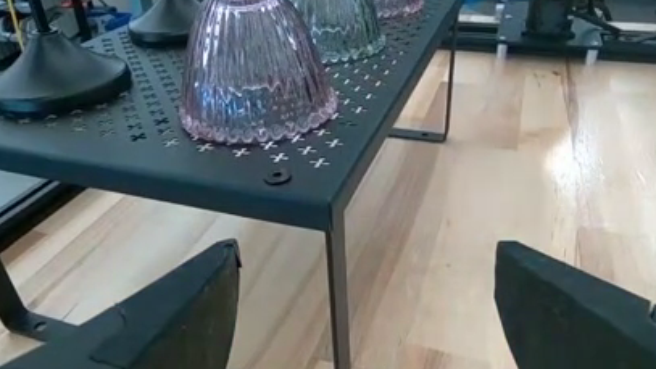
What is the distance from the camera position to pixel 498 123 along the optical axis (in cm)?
50.8

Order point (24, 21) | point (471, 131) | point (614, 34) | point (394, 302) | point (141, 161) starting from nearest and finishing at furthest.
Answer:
point (141, 161)
point (394, 302)
point (471, 131)
point (614, 34)
point (24, 21)

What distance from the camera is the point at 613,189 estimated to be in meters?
0.405

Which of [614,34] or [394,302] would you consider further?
[614,34]

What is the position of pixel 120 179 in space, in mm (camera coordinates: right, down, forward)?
(-78, -2, 195)

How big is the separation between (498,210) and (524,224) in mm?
23

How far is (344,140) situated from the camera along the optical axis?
7.90 inches

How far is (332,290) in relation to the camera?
0.651 ft

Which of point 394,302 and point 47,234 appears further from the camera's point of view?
point 47,234

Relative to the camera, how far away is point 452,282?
0.324 m

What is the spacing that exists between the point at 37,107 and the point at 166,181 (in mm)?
91

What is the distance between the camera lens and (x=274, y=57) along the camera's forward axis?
0.195 m

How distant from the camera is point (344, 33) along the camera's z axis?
273mm

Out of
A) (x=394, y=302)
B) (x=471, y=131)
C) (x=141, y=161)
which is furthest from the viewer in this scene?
(x=471, y=131)

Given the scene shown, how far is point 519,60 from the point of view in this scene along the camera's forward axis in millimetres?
652

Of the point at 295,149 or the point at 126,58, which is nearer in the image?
the point at 295,149

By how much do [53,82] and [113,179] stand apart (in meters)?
0.074

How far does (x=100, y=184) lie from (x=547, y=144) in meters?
0.394

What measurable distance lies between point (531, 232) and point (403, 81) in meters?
0.175

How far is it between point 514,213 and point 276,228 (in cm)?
17.4

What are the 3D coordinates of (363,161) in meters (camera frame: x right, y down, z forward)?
(0.013, -0.008, 0.195)

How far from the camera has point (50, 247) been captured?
37.0 cm

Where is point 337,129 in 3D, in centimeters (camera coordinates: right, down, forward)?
(0.4, -2.2, 20.9)
